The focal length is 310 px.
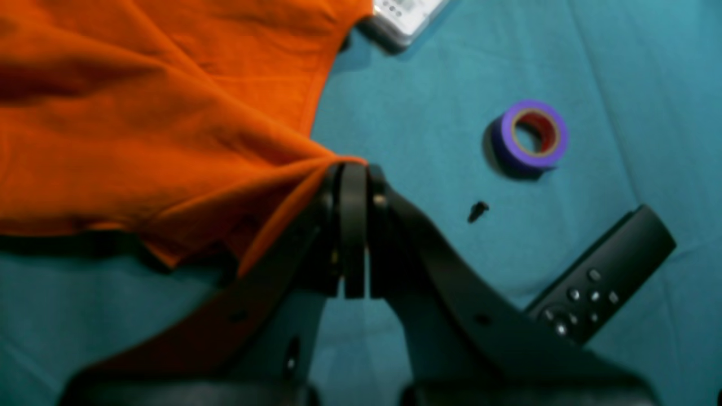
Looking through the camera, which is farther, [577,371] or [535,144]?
[535,144]

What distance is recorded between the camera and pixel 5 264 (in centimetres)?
18.2

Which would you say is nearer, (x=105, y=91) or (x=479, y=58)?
(x=105, y=91)

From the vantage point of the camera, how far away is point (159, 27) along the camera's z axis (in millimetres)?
205

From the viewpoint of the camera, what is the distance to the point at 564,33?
0.873 ft

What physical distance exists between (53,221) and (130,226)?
0.150ft

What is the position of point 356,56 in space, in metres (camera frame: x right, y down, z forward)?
(-0.004, -0.112, 0.235)

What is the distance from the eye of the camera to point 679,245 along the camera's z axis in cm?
24.1

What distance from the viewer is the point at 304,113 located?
21.4cm

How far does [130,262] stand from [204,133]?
95 mm

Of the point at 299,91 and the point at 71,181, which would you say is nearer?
the point at 71,181

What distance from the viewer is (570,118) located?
9.83 inches

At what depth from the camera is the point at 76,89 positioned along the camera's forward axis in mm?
174

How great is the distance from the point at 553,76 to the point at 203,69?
0.27 meters

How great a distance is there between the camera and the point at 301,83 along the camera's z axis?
0.22 metres

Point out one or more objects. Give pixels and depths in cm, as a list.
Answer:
- black remote (603, 290): 21.3 cm

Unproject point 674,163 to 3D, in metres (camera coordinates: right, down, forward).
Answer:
(0.263, -0.034, 0.256)

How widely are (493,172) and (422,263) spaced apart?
7.30 inches
